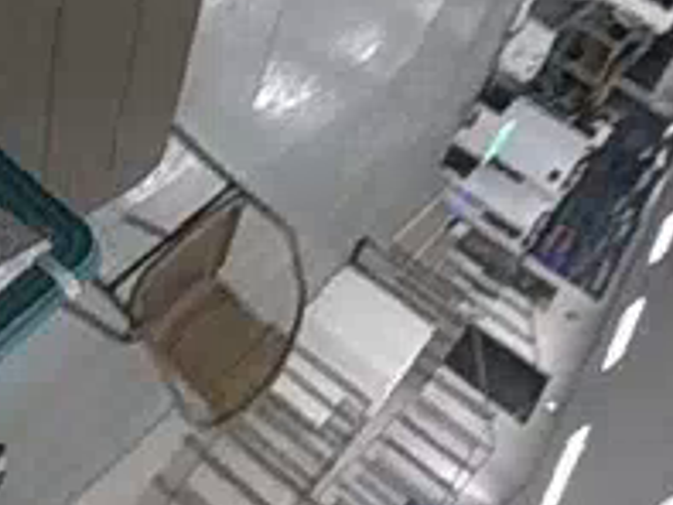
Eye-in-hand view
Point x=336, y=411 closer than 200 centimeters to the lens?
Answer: No.
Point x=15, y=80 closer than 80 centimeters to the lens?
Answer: Yes.
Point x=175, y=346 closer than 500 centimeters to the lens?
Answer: Yes.
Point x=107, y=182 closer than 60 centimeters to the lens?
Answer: No.
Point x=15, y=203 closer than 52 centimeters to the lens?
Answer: Yes.
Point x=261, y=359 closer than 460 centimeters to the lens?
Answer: Yes.
